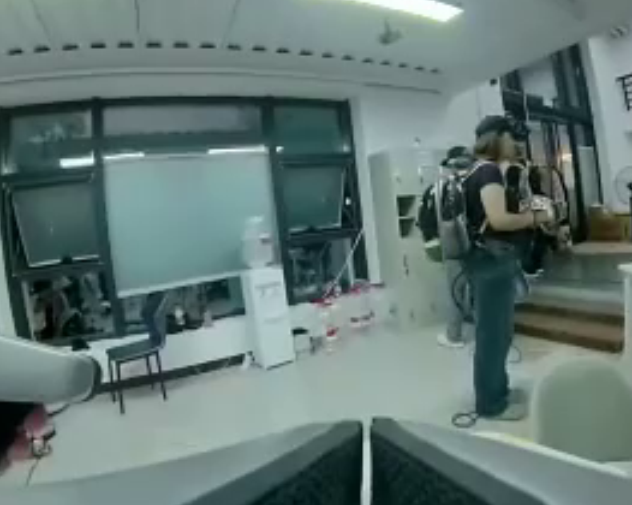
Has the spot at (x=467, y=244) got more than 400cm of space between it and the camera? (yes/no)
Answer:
no
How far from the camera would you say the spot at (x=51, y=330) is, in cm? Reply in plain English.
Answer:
I'd say 307cm.
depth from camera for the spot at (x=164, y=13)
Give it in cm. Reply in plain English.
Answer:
The spot at (x=164, y=13) sits about 238cm away.
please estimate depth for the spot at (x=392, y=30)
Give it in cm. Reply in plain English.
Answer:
239cm.
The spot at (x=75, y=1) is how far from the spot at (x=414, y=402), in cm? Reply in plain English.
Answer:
The distance is about 352cm.
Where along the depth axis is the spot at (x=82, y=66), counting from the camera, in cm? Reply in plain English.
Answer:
Approximately 269cm.
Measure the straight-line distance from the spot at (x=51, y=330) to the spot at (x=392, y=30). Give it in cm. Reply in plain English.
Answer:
I'd say 392cm.
